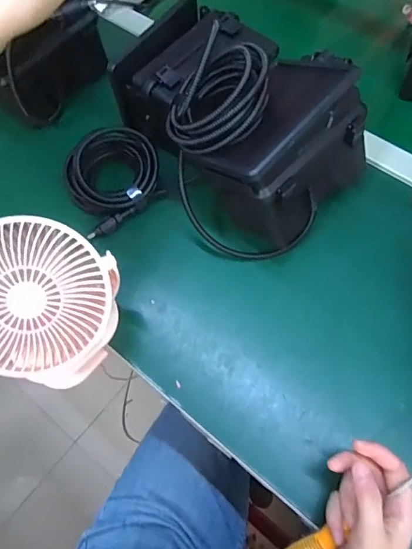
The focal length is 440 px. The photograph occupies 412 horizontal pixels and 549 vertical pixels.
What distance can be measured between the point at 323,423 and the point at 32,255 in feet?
1.086

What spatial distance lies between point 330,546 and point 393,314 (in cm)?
24.6

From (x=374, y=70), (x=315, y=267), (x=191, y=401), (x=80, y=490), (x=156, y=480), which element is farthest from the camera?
(x=80, y=490)

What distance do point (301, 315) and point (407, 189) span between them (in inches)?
8.26

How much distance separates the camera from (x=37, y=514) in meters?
1.052

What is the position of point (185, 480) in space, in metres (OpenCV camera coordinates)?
(-0.028, 0.274, 0.582)

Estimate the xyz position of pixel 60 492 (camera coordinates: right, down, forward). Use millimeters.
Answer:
(-359, 538, 1077)

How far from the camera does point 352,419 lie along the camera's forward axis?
1.471ft

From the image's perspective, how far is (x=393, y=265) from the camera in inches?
20.25

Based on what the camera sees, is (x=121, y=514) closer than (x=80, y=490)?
Yes

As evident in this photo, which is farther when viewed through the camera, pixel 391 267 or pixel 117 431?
pixel 117 431

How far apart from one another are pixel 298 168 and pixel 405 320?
20.9cm

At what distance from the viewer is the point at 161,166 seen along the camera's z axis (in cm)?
55.4

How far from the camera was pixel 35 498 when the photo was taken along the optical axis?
3.501 ft

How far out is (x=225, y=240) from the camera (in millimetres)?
542

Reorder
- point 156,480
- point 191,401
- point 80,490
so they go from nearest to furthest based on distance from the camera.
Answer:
point 191,401 → point 156,480 → point 80,490

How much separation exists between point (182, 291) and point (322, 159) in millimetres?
219

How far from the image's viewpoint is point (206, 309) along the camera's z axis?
51.3cm

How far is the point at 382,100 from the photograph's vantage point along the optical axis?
95.0 cm

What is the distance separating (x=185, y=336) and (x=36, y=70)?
0.391 metres

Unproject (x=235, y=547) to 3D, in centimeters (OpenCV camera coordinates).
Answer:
(3.9, 35.9, 57.4)

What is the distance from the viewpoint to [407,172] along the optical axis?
56.1cm

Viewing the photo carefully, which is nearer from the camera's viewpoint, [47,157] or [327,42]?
[47,157]
